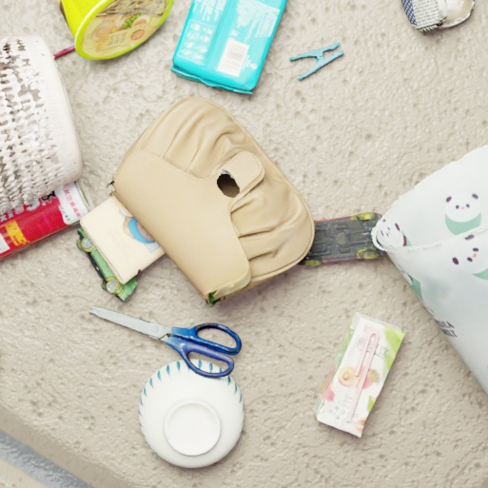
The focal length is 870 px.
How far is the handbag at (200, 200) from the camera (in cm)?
87.9
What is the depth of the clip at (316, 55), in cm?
91.6
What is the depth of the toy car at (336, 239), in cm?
92.3
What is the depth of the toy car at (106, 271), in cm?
93.5
